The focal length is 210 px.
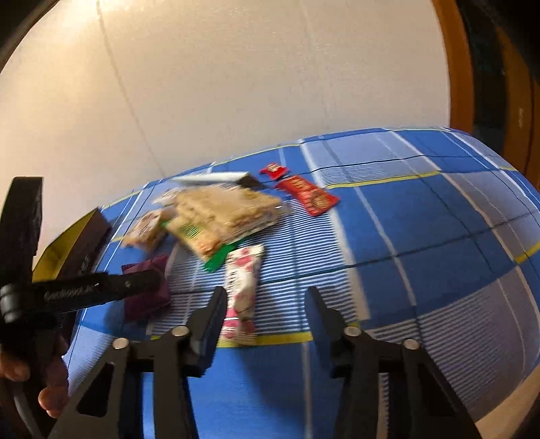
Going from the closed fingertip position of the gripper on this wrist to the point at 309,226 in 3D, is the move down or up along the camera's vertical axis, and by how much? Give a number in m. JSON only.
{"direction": "up", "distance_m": 0.045}

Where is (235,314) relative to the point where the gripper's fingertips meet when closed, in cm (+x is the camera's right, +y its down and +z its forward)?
(-2.1, 1.6, 0.1)

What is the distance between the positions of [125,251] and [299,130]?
0.393 m

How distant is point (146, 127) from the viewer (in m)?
0.363

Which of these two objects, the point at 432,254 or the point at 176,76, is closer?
the point at 432,254

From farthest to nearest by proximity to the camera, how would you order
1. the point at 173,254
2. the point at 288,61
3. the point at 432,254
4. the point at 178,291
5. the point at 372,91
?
the point at 372,91, the point at 288,61, the point at 173,254, the point at 178,291, the point at 432,254

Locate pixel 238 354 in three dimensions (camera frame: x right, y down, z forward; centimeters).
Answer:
(-1.8, 7.9, 12.1)

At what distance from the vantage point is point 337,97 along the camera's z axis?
33.6 cm

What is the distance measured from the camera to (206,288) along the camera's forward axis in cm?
17.0

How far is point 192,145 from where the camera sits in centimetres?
40.6

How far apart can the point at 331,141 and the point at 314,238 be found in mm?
229

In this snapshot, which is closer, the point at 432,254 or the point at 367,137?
the point at 432,254

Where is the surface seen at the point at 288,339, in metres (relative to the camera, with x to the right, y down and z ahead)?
(0.015, 0.067, 0.121)

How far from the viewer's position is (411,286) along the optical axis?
11.8 cm

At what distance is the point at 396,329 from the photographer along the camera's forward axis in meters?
0.102

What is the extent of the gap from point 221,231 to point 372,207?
14.5 centimetres

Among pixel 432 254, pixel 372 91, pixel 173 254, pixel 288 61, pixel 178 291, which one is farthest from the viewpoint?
pixel 372 91

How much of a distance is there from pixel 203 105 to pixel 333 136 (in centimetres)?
26.4

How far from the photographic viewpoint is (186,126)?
1.225 ft

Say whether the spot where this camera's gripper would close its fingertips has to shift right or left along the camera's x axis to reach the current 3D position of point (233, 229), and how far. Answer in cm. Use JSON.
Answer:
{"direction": "left", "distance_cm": 2.7}

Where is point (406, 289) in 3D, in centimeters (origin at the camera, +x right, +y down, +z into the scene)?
(9.9, 3.8, 11.8)

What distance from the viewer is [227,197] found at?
20.0cm

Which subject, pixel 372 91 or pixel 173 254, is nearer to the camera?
pixel 173 254

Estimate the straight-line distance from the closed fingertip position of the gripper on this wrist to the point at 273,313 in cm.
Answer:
2.0

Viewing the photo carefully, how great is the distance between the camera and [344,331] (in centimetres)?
7.7

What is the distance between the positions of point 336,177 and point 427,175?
0.126m

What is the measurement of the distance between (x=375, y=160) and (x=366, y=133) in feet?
0.386
